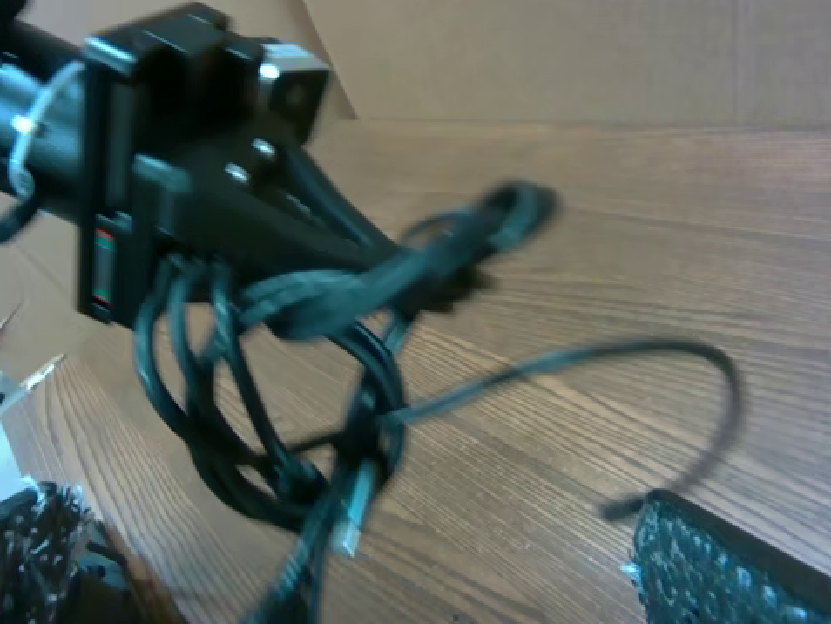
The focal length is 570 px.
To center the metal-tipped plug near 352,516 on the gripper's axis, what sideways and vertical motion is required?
0.3 cm left, 4.7 cm down.

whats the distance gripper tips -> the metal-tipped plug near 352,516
Roughly 6.6 cm.

